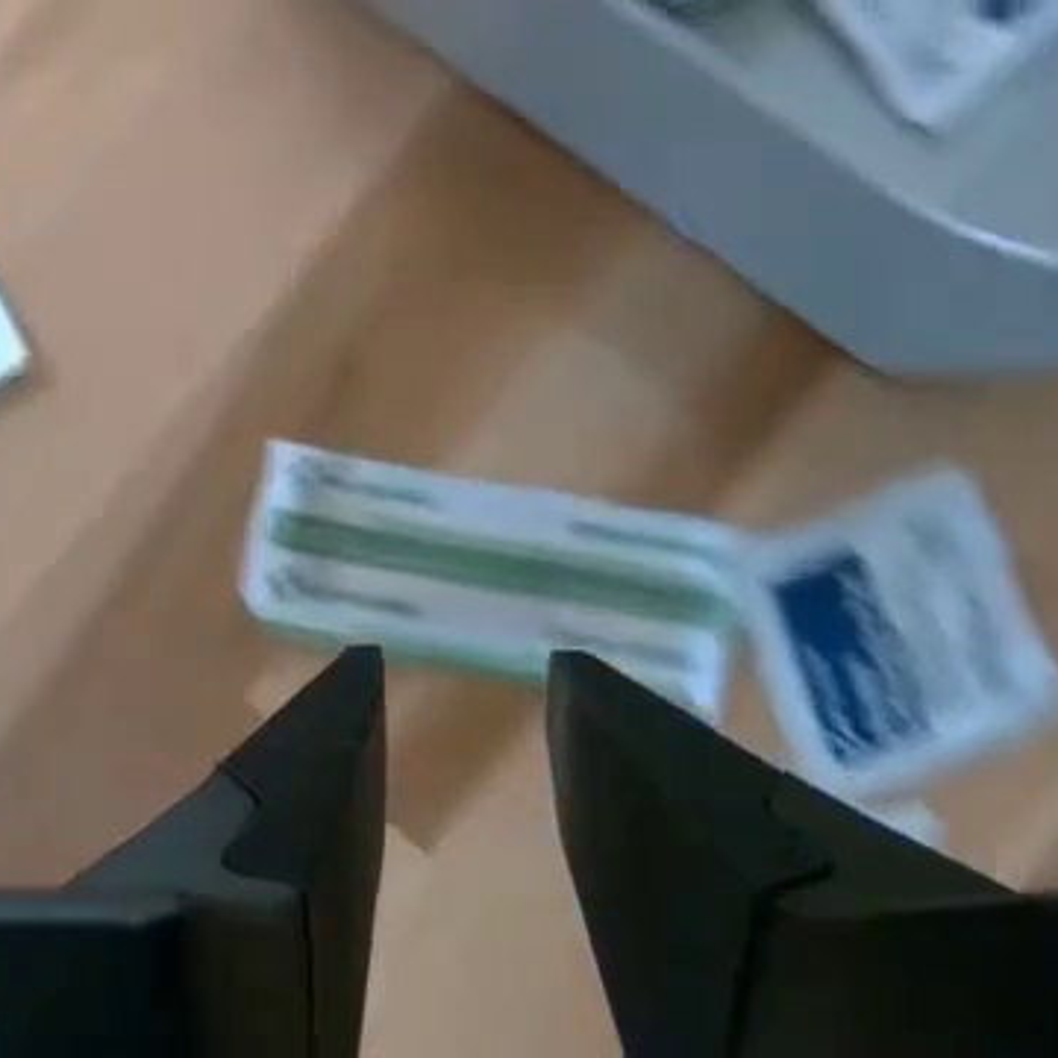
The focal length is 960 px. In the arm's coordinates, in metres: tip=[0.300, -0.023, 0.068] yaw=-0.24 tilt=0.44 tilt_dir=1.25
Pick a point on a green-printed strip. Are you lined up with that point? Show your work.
Green-printed strip: pixel (486, 562)
Going straight down, the gripper lands at: (435, 673)
Offset right in the picture ~ 0.009 m
Offset up in the picture ~ 0.021 m
Picture right, in the arm's axes = (cos(yaw), sin(yaw)) = (cos(-0.24), sin(-0.24)) = (0.971, -0.238)
Picture up, in the arm's axes = (-sin(yaw), cos(yaw)) = (0.238, 0.971)
Move = offset right * picture right + offset up * picture up = 0.009 * (0.971, -0.238) + 0.021 * (0.238, 0.971) = (0.014, 0.018) m
New position = tip + move = (0.300, -0.023) + (0.014, 0.018) = (0.314, -0.005) m
Distance to move = sqrt(0.014**2 + 0.018**2) = 0.023 m
Lined up (within 0.02 m)? 0.023 >= 0.02, so no
